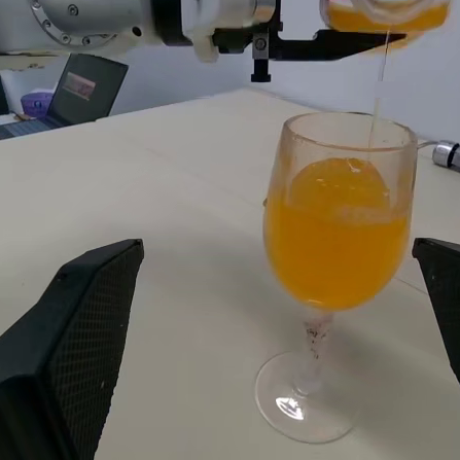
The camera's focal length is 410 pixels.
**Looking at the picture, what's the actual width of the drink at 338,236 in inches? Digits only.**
2.6

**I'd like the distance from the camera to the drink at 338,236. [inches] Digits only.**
6.7

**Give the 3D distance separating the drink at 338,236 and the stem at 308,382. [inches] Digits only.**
5.2

